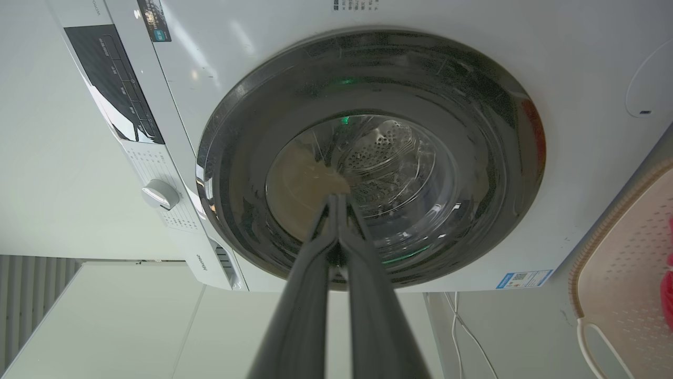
The image puts the surface at (183, 198) at a depth of 464 millimeters.
In this photo, of the surface at (486, 139) and the surface at (486, 294), the one closer to the camera is the surface at (486, 139).
A straight line from the surface at (277, 127) to the surface at (183, 198) would be 269 millimeters long.
Between the surface at (416, 226) and the surface at (488, 145), the object deeper in the scene is the surface at (416, 226).
The distance between the lens and the surface at (571, 125) is 351 millimeters.
The surface at (486, 294) and the surface at (488, 145) sit about 777 millimeters from each other.
The distance between the lens and the surface at (277, 127) is 316 millimeters.
